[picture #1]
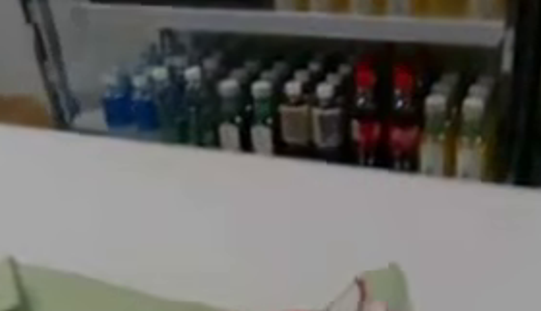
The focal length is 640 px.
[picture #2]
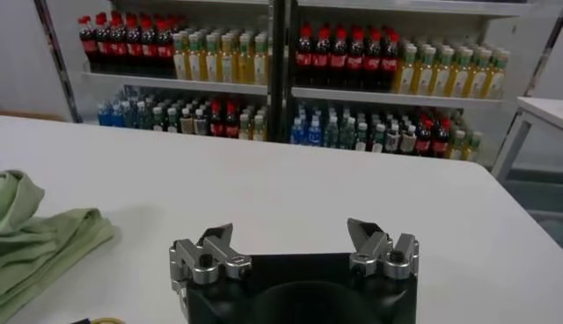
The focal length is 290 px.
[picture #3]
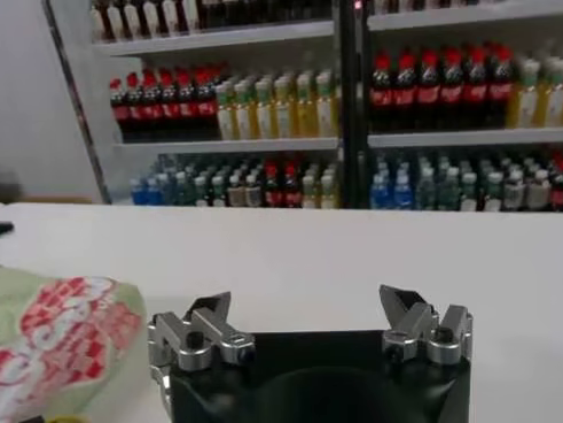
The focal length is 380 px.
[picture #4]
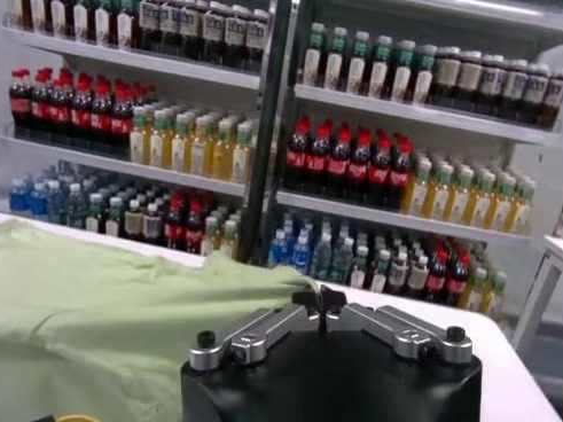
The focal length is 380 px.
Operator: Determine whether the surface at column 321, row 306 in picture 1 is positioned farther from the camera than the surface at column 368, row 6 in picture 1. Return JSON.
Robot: {"value": false}
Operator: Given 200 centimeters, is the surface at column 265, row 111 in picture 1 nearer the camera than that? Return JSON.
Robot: {"value": true}
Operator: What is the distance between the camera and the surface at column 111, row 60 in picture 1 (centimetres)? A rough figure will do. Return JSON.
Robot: {"value_cm": 159}
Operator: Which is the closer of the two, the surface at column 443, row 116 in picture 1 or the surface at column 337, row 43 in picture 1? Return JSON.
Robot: {"value": "surface at column 443, row 116 in picture 1"}
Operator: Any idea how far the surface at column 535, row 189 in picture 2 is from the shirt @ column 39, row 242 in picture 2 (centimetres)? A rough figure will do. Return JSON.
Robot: {"value_cm": 261}
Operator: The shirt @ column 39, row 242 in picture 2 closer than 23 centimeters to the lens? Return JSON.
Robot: {"value": false}
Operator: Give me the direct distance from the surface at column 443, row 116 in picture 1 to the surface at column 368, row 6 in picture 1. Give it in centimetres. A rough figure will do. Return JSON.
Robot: {"value_cm": 24}
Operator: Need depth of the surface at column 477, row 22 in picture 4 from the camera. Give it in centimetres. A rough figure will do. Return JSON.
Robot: {"value_cm": 122}
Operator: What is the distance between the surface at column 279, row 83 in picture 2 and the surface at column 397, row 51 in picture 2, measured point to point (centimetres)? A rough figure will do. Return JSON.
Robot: {"value_cm": 50}
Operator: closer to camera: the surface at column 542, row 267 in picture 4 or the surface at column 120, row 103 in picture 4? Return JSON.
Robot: {"value": "surface at column 542, row 267 in picture 4"}
